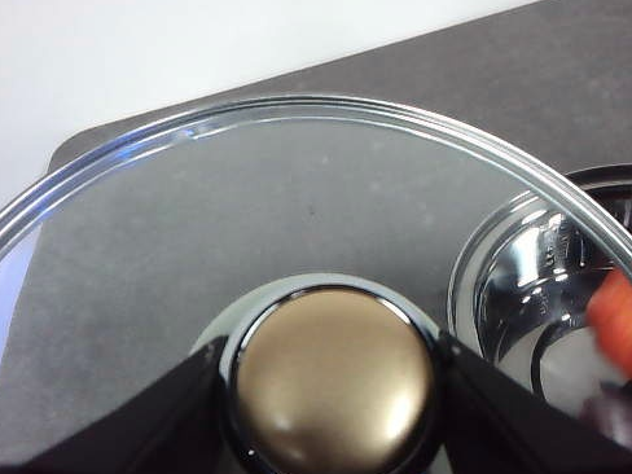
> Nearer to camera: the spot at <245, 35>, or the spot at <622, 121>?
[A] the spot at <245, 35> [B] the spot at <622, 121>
B
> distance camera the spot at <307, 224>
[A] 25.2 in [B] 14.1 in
A
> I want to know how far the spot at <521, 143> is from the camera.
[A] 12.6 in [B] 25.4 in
B
